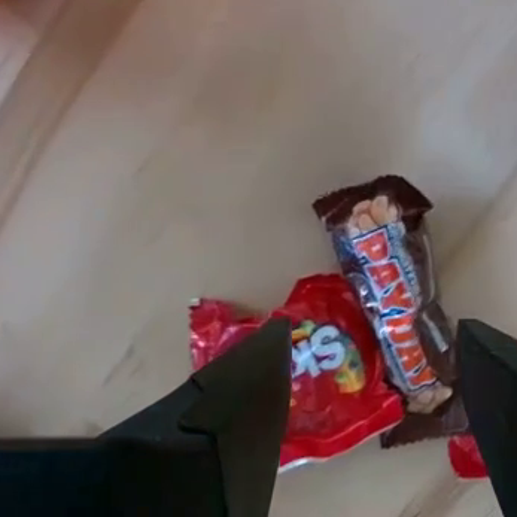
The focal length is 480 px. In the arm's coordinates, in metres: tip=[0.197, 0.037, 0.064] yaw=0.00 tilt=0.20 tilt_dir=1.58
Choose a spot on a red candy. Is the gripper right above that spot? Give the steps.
Red candy: at (346, 407)
Spot straight below the gripper: (363, 289)
Error right in the picture ≈ -0.005 m
Error up in the picture ≈ -0.041 m
Picture right, in the arm's axes = (cos(yaw), sin(yaw)) = (cos(0.00), sin(0.00)) = (1.000, 0.000)
Picture up, in the arm's axes = (-sin(yaw), cos(yaw)) = (0.000, 1.000)
Move = error right × picture right + error up × picture up = -0.005 × (1.000, 0.000) + (-0.041) × (0.000, 1.000) = (-0.005, -0.041) m
Target = tip + move = (0.197, 0.037) + (-0.005, -0.041) = (0.192, -0.004) m
Length of the move = √((-0.005)² + (-0.041)²) = 0.041 m
Lined up (within 0.02 m)? 0.041 ≥ 0.02, so no
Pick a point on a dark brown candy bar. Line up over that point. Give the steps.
Dark brown candy bar: at (373, 212)
Spot straight below the gripper: (363, 289)
Error right in the picture ≈ 0.003 m
Error up in the picture ≈ 0.025 m
Picture right, in the arm's axes = (cos(yaw), sin(yaw)) = (cos(0.00), sin(0.00)) = (1.000, 0.000)
Picture up, in the arm's axes = (-sin(yaw), cos(yaw)) = (0.000, 1.000)
Move = error right × picture right + error up × picture up = 0.003 × (1.000, 0.000) + 0.025 × (0.000, 1.000) = (0.003, 0.025) m
Target = tip + move = (0.197, 0.037) + (0.003, 0.025) = (0.200, 0.062) m
Length of the move = √(0.003² + 0.025²) = 0.025 m
Lined up before moving (within 0.02 m)? 0.025 ≥ 0.02, so no
